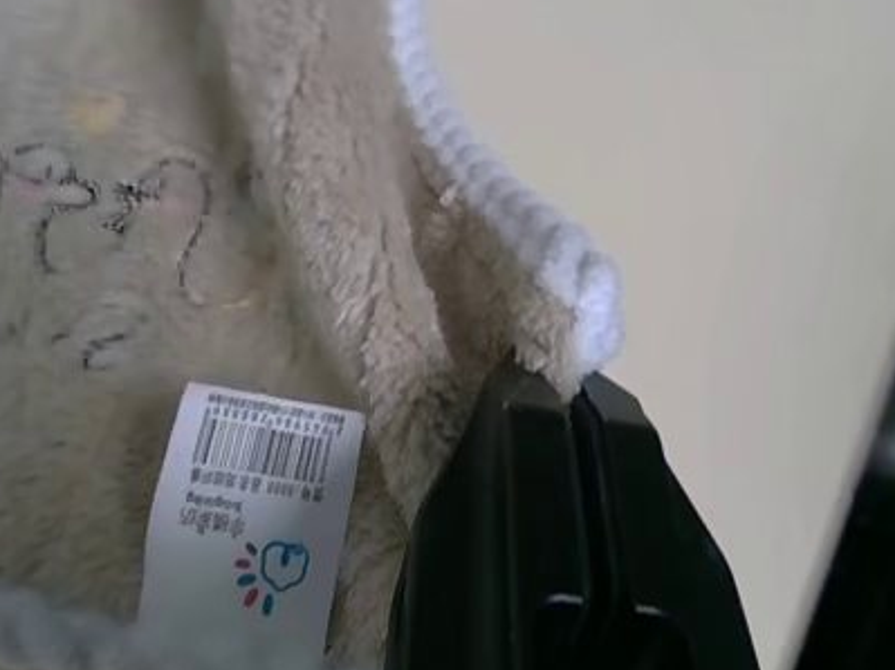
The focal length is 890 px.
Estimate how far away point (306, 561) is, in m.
0.139
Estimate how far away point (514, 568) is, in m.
0.093
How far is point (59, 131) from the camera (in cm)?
18.1
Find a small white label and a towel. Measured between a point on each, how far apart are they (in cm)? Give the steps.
Small white label: at (252, 491), depth: about 13.9 cm
Towel: at (149, 166), depth: about 18.1 cm
Offset in the image plane: about 6.7 cm
Depth offset = 18.1 - 13.9 = 4.2 cm
Straight-line distance = sqrt(offset in the image plane^2 + depth offset^2) = sqrt(6.7^2 + 4.2^2) = 7.9 cm
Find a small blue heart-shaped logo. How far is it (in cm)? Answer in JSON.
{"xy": [272, 572], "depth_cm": 13.9}
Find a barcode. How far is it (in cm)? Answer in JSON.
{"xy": [272, 453], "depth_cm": 14.0}
